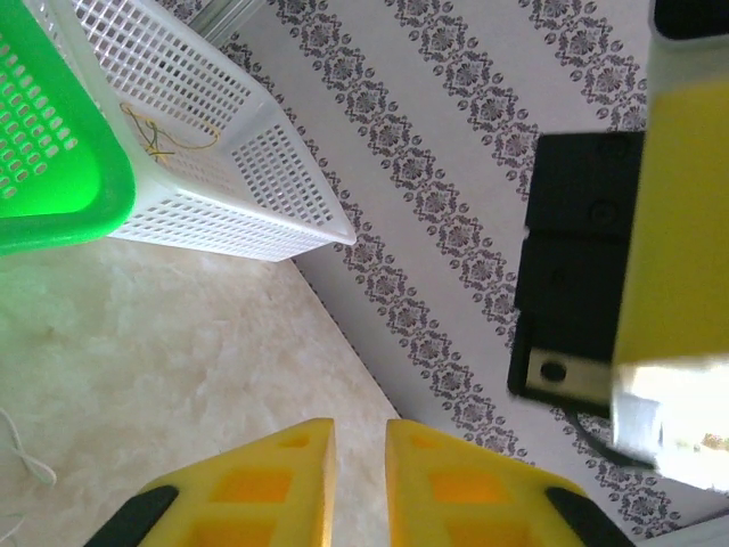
Should the operator aim the camera further right or left to push the green plastic basket at (x=66, y=177) out of the frame sooner? Answer: Right
If a curtain were drawn across the photo starting from the left edge, would the white basket at (x=219, y=202) be hidden before the centre is? Answer: Yes
